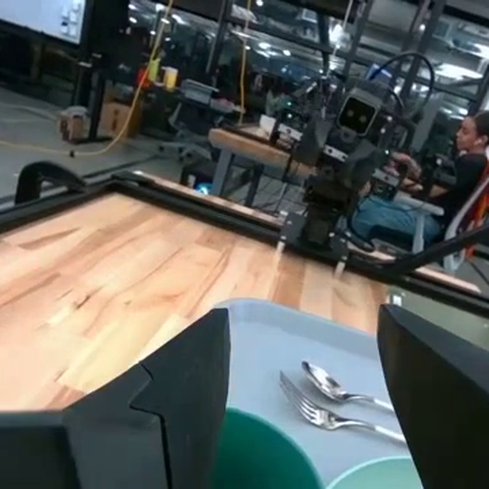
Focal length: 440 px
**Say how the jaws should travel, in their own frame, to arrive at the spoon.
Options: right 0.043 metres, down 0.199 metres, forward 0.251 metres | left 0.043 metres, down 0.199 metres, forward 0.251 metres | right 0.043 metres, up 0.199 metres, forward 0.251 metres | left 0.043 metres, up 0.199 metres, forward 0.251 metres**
right 0.043 metres, down 0.199 metres, forward 0.251 metres

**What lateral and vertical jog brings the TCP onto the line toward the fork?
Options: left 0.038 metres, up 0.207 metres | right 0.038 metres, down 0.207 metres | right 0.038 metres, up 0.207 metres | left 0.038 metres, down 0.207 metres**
right 0.038 metres, down 0.207 metres

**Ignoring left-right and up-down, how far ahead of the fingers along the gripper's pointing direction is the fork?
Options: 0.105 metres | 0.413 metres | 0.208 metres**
0.208 metres

